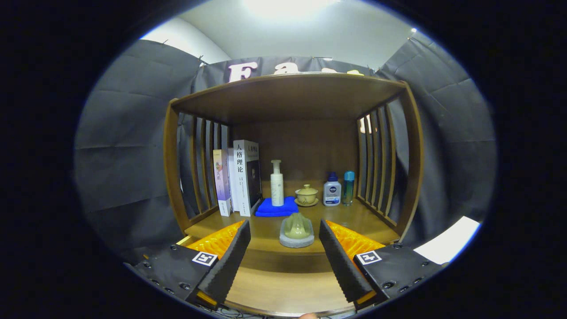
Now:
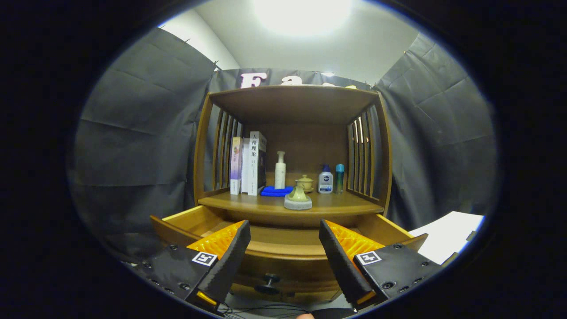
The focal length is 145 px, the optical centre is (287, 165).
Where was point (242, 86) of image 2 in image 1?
[230, 79]
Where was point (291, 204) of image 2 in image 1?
[288, 242]
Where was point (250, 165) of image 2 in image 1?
[239, 183]
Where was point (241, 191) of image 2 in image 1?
[233, 210]
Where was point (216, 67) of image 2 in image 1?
[201, 62]
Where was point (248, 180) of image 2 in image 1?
[238, 199]
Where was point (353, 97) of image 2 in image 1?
[368, 87]
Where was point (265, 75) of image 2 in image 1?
[255, 65]
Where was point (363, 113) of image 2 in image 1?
[379, 105]
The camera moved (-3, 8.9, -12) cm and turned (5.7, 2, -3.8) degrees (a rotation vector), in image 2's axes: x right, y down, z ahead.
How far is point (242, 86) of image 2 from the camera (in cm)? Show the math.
In image 1: (230, 79)
Lens distortion: too large to triangulate
Estimated depth ~ 117.6 cm
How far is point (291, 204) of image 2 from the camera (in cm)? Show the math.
In image 1: (288, 242)
Lens distortion: too large to triangulate
Estimated depth ~ 35.4 cm
